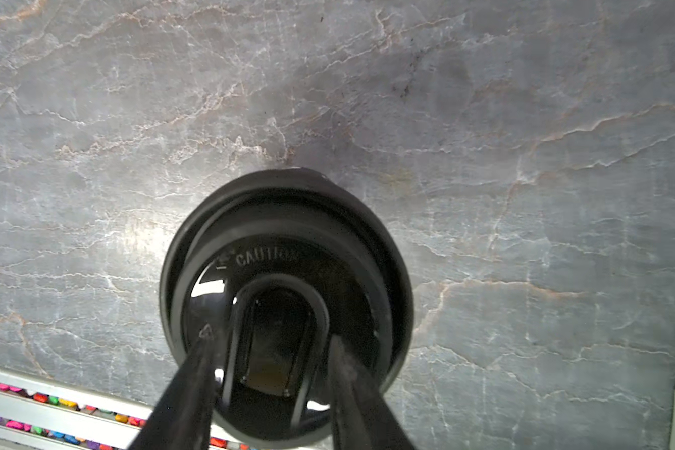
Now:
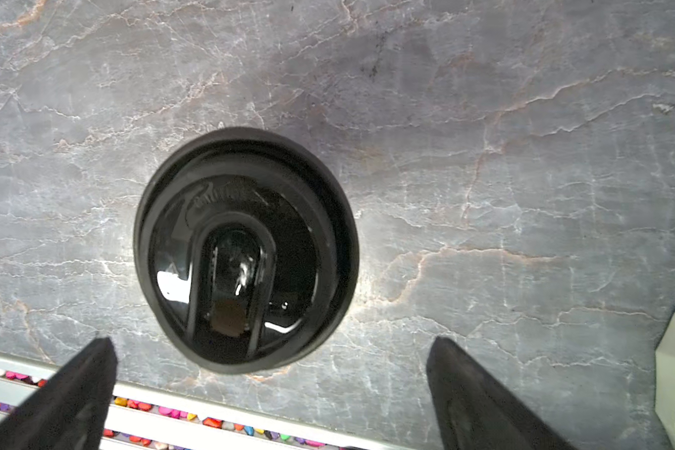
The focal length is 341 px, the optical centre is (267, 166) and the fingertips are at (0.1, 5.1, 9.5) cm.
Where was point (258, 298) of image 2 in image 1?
[303, 364]
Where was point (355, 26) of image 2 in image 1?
[388, 42]
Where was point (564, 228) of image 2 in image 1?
[593, 264]
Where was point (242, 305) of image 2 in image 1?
[284, 370]
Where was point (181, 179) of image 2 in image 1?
[223, 233]
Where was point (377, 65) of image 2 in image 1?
[410, 85]
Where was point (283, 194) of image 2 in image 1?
[339, 258]
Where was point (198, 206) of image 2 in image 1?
[242, 265]
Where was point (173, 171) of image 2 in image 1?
[208, 214]
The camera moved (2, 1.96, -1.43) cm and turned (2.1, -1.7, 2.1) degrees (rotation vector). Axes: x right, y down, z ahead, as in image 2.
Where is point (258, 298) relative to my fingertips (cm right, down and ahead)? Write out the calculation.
Match in image 1: (303, 364)
Lens distortion: small
Corrected for the turn = (303, 364) rotated by (-2.1, 1.7, -2.1) degrees = (322, 380)
Parallax in y = 380 - 298 = 82 px
Pixels from centre = 380 - 166 = 214 px
Depth = (focal length · move down - pixels from centre · move ahead) / parallax = (341 · 1.96 - 214 · (-1.43)) / 82 = (668.36 - (-306.02)) / 82 = 974.38 / 82 = 11.9 cm
Right of the camera ≈ -0.3 cm
Down from the camera ≈ 4.3 cm
From the fingertips = (right, down, depth) - fingertips = (-0.3, 4.3, 11.9) - (0.1, 5.1, 9.5) = (-0.4, -0.8, 2.4) cm
Between the fingers? no
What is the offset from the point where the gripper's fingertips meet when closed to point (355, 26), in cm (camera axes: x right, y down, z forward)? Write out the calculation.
Match in image 1: (388, 42)
Lens distortion: small
Corrected for the turn = (388, 42) rotated by (-2.1, 1.7, -2.1) degrees = (393, 50)
Parallax in x = 393 - 355 = 38 px
Pixels from centre = 393 - 267 = 126 px
Depth = (focal length · move right - pixels from centre · move ahead) / parallax = (341 · 2 - 126 · (-1.43)) / 38 = (682 - (-180.18)) / 38 = 862.18 / 38 = 22.7 cm
Right of the camera ≈ 5.8 cm
Down from the camera ≈ -8.7 cm
From the fingertips = (right, down, depth) - fingertips = (5.8, -8.7, 22.7) - (0.1, 5.1, 9.5) = (5.7, -13.8, 13.2) cm
Between the fingers? no
